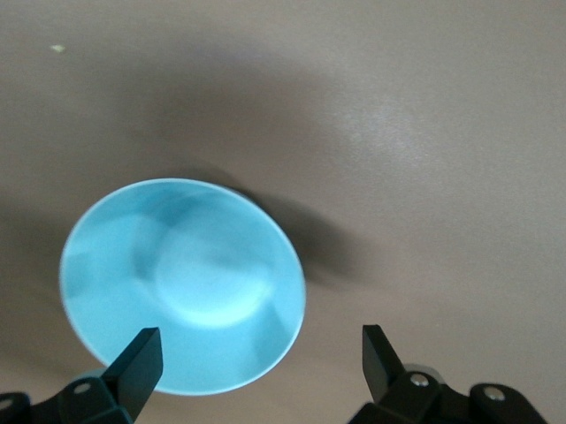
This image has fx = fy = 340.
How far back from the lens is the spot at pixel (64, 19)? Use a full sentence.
Looking through the camera, the spot at pixel (64, 19) is about 17.9 cm away.
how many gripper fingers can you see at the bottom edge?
two fingers
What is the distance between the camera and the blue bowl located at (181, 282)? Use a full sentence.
In this image, the depth of the blue bowl located at (181, 282) is roughly 21.6 cm.
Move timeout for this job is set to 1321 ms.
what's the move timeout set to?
1321 ms
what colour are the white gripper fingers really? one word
Black
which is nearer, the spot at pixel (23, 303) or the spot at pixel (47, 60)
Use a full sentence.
Of the spot at pixel (47, 60) and the spot at pixel (23, 303), the one nearer the lens is the spot at pixel (47, 60).
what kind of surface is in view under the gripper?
plain, smooth greyish-beige surface
